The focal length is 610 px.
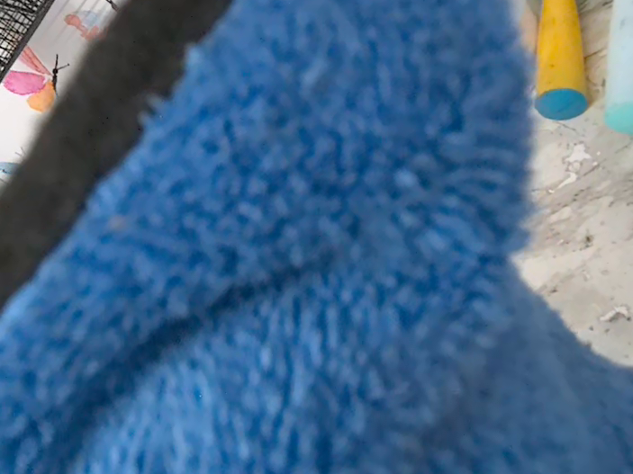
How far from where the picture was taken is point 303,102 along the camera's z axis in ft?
0.166

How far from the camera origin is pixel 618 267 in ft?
0.994

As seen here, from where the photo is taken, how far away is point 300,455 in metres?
0.053

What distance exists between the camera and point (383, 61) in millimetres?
52

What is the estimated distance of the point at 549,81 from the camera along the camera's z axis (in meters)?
0.354

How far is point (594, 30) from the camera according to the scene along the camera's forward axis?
0.385 meters

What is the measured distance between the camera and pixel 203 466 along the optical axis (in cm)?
5.2

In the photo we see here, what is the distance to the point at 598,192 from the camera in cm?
32.9

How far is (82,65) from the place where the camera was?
0.050 m
